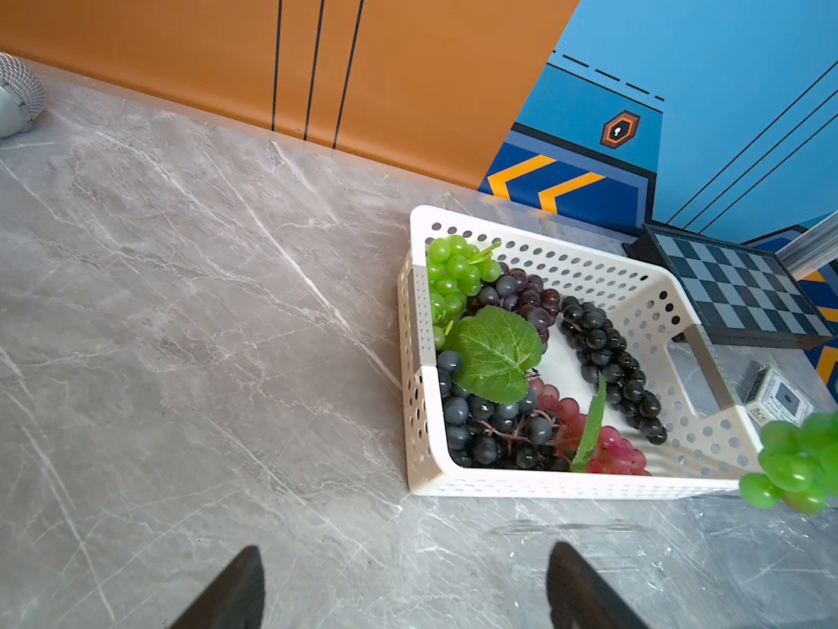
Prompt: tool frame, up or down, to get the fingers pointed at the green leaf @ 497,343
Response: down

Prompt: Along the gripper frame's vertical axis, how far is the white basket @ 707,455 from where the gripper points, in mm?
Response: 152 mm down

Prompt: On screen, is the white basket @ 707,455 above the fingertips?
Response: yes

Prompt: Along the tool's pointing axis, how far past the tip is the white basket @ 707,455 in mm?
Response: 207 mm

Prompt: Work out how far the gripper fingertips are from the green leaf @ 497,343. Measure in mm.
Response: 218 mm

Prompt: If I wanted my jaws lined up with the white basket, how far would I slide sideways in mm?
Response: 266 mm to the right

